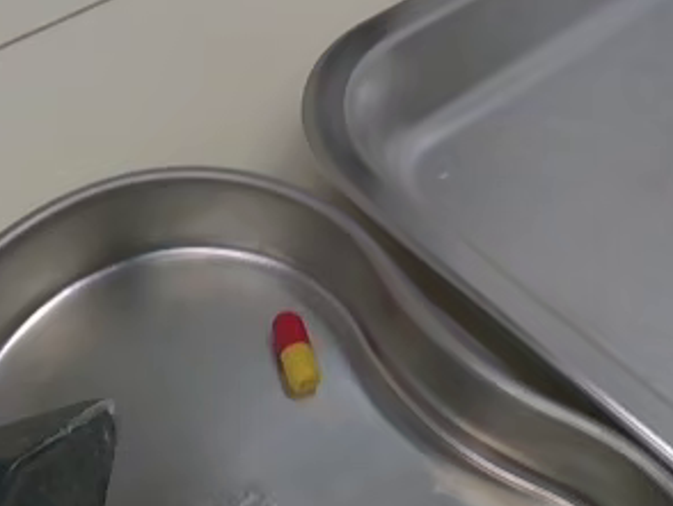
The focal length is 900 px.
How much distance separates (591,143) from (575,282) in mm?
49

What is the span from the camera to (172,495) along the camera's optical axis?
6.94 inches

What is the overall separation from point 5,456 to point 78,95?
0.19m

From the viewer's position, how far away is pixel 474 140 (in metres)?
0.25

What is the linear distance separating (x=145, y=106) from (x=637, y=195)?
0.13 m

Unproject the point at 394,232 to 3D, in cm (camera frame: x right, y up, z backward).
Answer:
(1.2, 0.4, -19.1)

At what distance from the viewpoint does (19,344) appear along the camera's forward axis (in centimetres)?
19.3

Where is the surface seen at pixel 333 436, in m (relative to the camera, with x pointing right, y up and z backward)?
(-0.001, -0.038, -0.186)

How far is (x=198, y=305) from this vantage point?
0.664 ft

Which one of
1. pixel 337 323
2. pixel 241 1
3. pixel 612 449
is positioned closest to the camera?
pixel 612 449

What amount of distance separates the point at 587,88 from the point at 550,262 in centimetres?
6.8

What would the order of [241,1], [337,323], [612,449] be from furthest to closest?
[241,1] → [337,323] → [612,449]

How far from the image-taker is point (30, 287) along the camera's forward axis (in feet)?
0.64

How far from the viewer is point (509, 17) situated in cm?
25.5

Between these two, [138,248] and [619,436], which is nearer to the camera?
[619,436]

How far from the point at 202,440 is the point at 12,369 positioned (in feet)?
0.14

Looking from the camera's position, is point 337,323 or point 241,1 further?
point 241,1

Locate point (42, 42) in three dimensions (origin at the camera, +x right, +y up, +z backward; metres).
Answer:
(-0.084, 0.059, -0.264)

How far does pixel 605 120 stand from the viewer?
25.3 centimetres

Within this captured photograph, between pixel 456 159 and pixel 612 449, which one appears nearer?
pixel 612 449

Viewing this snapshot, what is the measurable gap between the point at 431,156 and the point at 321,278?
0.184 feet

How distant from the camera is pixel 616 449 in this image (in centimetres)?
16.3

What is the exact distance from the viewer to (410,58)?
23.9cm
